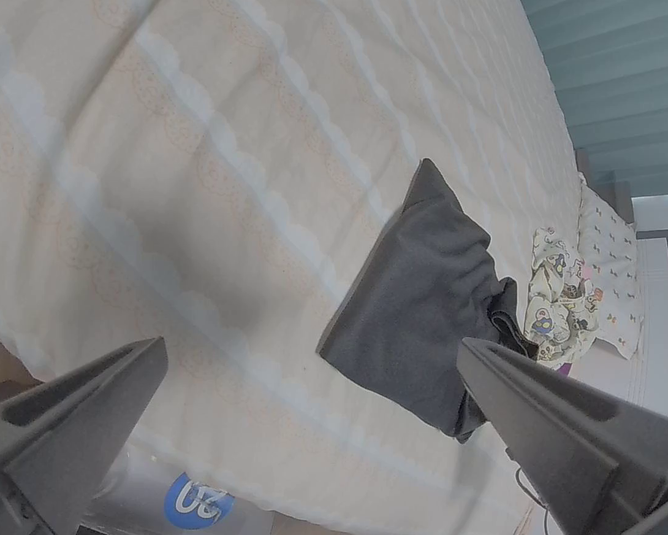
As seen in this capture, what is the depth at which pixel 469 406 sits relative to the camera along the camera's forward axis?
34.9cm

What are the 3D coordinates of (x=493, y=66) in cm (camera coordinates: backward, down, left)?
(-45.8, -33.9, -29.3)

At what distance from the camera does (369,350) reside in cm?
23.6

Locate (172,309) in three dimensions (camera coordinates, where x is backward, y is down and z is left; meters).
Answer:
(-0.149, 0.023, 0.079)

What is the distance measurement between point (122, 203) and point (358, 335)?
169 millimetres

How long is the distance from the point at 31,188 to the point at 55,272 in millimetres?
38

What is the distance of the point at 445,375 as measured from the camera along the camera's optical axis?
317 millimetres

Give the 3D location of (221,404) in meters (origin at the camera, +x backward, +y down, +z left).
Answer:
(-0.174, 0.080, 0.062)

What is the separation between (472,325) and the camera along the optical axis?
0.337m

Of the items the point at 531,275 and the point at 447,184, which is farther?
the point at 531,275

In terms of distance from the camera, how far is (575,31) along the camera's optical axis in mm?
966

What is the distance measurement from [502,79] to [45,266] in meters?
0.683

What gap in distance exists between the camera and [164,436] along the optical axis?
0.510 ft

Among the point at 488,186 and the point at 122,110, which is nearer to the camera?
the point at 122,110

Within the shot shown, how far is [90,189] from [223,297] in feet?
0.282

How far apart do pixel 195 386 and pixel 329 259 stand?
0.377ft

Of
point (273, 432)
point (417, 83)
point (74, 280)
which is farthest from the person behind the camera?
point (417, 83)

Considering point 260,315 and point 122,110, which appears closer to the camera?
point 122,110

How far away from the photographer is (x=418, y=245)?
10.21 inches

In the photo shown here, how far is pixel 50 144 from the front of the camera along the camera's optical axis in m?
0.100

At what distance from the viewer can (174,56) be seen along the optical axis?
0.132m

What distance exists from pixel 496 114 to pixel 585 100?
53.30 inches

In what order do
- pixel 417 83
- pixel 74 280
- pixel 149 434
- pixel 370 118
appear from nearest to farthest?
1. pixel 74 280
2. pixel 149 434
3. pixel 370 118
4. pixel 417 83
